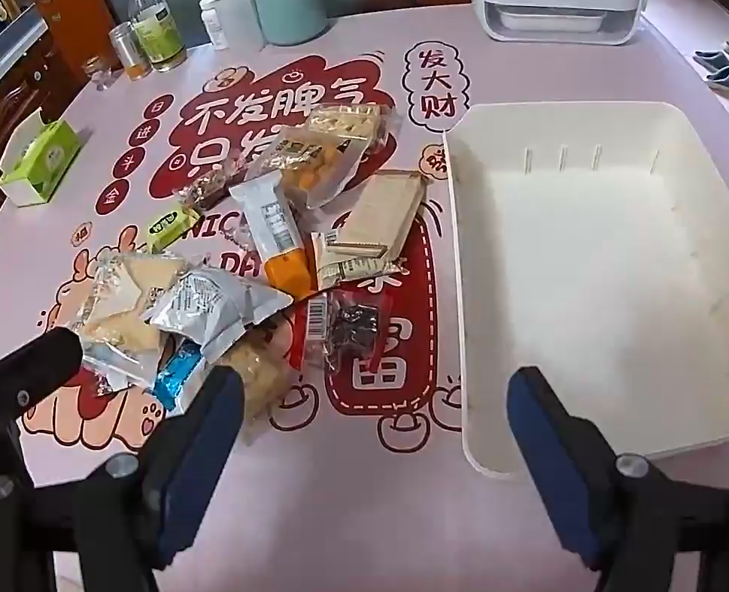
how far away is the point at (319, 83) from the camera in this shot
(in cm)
Close to 59.0 cm.
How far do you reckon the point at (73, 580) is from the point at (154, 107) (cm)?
They're about 67.6 cm apart.
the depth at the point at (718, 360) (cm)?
The point at (718, 360) sits about 30.0 cm away.
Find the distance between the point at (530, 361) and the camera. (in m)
Depth: 0.342 m.
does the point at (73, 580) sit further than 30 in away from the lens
no
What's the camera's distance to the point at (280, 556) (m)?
It's 0.301 m away.
